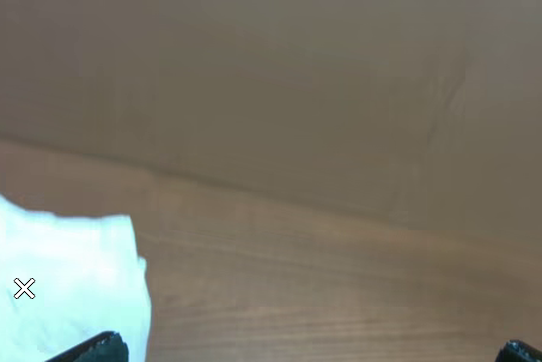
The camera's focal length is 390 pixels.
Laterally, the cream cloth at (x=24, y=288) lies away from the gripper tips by 0.24 m left.
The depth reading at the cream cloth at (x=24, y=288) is 0.32 m.
